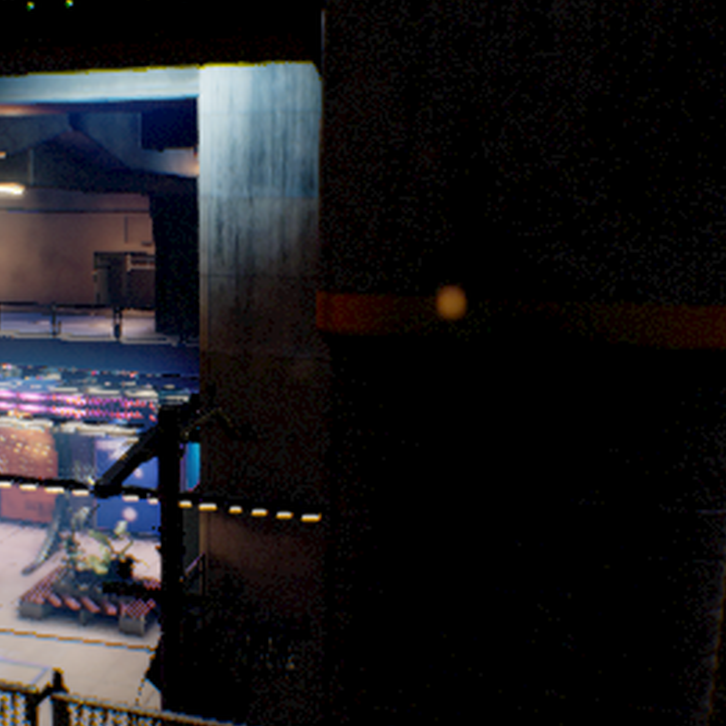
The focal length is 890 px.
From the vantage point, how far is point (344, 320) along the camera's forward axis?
7.09 m

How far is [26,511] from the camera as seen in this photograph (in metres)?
31.7

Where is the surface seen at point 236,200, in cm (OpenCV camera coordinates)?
(-252, -305, 1675)

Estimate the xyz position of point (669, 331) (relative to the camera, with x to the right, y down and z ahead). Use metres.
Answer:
(2.08, -0.21, 6.75)

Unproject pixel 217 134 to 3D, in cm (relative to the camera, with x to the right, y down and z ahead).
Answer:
(-287, -428, 1659)

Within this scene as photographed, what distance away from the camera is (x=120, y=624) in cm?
2409

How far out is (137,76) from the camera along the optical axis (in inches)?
657

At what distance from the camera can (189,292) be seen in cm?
3902

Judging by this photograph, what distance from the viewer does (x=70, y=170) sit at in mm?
26461

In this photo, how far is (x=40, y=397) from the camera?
1219 inches

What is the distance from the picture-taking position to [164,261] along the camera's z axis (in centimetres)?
3935

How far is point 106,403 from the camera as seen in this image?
30.6m
